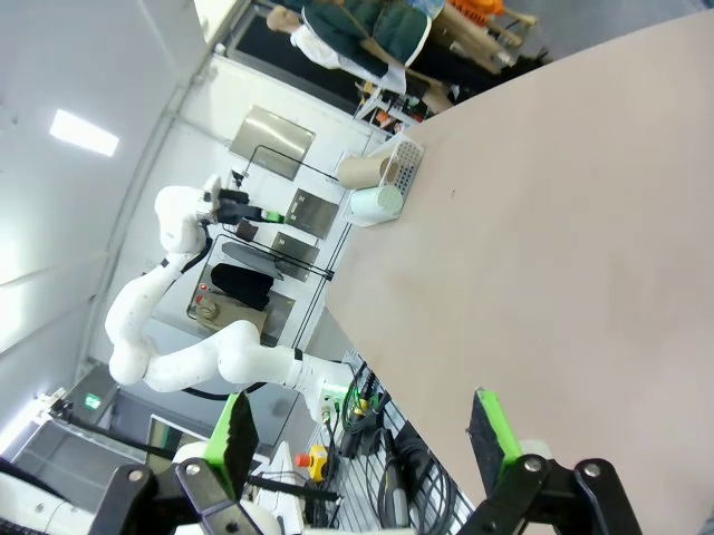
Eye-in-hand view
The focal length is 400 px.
> What's the distance to the spot at pixel (279, 207) from the camera position? I need it in cm.
Approx. 429 cm.
> What's the distance to the counter at pixel (558, 245) from the camera position? I need it in cm.
Approx. 41 cm.
> What's the distance to the spot at pixel (430, 124) from the camera position? I need it in cm.
Approx. 98 cm.
> What's the distance to the spot at pixel (42, 86) from the camera position? I need it in cm.
Approx. 163 cm.
> What's the distance to the spot at pixel (473, 152) from the camera position? I need it in cm.
Approx. 69 cm.
> What's the distance to the spot at pixel (46, 223) from the camera position? I need it in cm.
Approx. 231 cm.
> the spot at pixel (420, 35) further than 80 cm from cam
Return a boolean.
True
> Depth of the spot at pixel (599, 164) from the viewer? I need it in cm.
Approx. 38 cm.
